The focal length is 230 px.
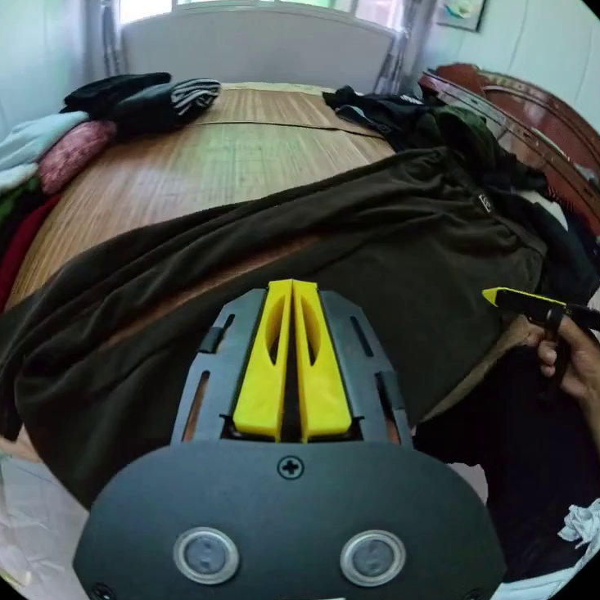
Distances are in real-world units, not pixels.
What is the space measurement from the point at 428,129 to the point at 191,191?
2.695ft

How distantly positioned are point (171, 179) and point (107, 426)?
471 millimetres

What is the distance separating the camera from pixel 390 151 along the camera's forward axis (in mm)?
650

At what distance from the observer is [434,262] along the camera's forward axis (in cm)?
36.2

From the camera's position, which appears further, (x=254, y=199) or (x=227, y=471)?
(x=254, y=199)

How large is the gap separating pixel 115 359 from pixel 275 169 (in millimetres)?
475

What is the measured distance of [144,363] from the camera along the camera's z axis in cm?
22.3

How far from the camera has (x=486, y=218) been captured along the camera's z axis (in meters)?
0.468

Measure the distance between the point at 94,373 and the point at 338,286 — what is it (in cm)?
33.7

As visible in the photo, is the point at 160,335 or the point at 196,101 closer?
the point at 160,335

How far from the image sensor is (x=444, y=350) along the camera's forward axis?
0.929ft

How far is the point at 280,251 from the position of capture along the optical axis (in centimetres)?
33.3

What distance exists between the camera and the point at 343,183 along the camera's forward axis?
0.433 meters

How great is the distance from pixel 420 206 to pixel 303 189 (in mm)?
246

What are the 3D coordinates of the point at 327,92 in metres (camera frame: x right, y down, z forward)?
(0.161, -1.127, 0.952)

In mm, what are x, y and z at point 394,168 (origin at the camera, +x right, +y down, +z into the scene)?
(242, -330, 502)

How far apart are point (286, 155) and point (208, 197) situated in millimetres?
257

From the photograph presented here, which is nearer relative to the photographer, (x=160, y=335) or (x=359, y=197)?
(x=160, y=335)

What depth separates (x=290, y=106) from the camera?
0.797 metres

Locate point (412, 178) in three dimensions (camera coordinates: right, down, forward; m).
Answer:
(0.285, -0.299, 0.489)

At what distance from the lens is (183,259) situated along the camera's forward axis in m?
0.288

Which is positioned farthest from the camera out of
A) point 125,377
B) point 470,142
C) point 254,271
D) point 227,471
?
point 470,142

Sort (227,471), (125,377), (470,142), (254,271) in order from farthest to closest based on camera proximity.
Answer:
(470,142) > (254,271) > (125,377) > (227,471)
